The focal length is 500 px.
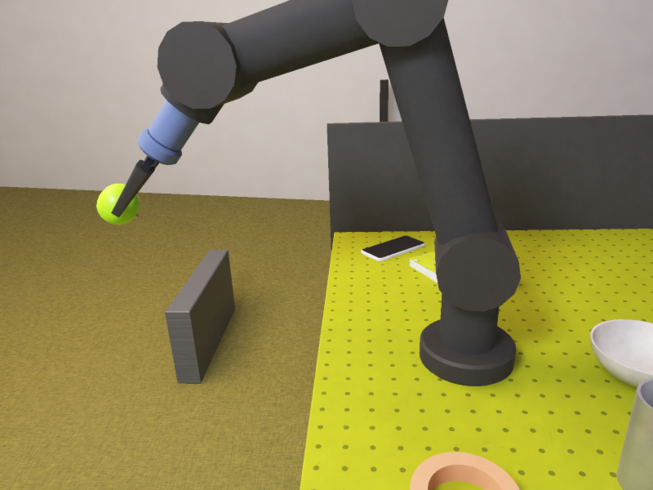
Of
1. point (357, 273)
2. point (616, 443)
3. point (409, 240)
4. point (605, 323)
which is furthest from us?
point (409, 240)

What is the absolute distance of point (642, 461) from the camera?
0.505 meters

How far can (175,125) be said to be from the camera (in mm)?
691

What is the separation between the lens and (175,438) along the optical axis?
5.345 ft

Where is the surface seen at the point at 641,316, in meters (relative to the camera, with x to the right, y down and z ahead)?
(0.537, 0.122, 0.857)

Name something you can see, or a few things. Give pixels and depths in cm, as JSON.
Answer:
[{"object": "phone", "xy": [393, 248], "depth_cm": 114.9}]

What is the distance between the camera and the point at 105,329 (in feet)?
7.459

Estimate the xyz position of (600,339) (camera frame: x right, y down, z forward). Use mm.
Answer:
(408, 141, 748)

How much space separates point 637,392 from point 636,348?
0.283m

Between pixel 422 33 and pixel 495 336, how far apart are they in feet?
1.387

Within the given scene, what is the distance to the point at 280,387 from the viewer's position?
72.77 inches

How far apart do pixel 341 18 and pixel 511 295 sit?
0.401 metres

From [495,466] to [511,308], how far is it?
1.334ft

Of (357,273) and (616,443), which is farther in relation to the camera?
(357,273)

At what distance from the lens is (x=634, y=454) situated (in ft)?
1.685

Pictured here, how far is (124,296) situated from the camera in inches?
100.97

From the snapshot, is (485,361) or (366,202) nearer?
(485,361)

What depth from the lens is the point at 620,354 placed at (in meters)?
0.747
